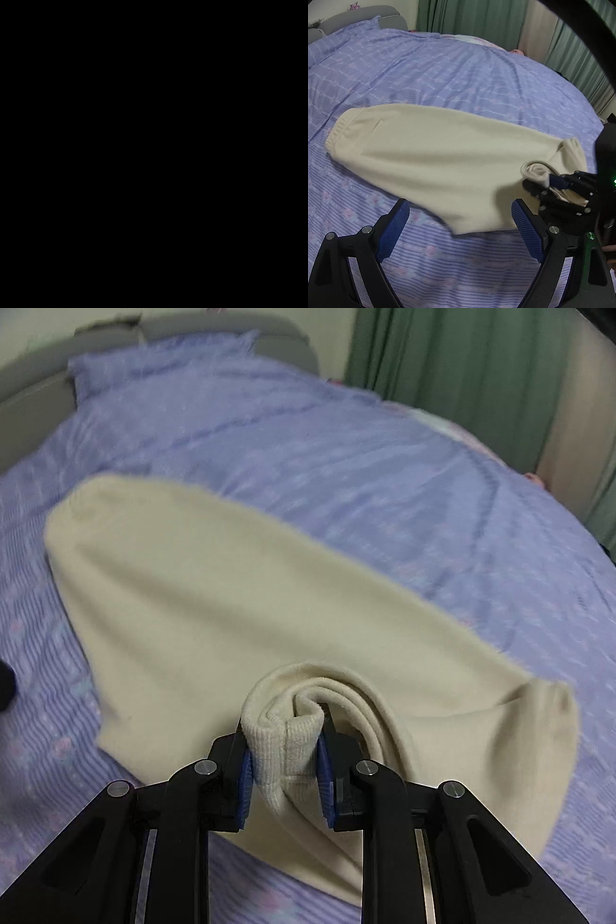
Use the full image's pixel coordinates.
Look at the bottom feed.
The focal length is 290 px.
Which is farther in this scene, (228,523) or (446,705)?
(228,523)

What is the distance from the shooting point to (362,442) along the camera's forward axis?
53.8 centimetres

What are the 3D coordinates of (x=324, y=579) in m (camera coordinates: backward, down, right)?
(-0.268, -0.034, 0.015)

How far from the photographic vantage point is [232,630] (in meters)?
0.227

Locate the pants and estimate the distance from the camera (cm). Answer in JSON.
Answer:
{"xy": [209, 602], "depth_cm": 23.9}

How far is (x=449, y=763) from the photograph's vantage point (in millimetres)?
165

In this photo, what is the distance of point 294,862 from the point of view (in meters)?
0.127

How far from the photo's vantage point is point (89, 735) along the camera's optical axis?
6.48 inches

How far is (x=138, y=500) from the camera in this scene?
12.29 inches

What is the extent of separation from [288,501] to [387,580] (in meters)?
0.165

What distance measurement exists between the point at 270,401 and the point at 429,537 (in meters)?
0.581

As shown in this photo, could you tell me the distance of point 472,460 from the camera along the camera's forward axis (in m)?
0.670

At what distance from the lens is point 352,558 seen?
29.8 centimetres

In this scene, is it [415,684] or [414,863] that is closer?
[414,863]

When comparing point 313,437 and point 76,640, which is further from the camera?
point 313,437

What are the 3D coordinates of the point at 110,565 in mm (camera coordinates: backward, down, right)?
(-249, -56, -202)

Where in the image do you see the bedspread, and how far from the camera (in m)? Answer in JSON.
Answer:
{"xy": [374, 465], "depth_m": 0.454}

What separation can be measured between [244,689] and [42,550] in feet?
1.169

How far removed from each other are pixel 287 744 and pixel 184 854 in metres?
0.052
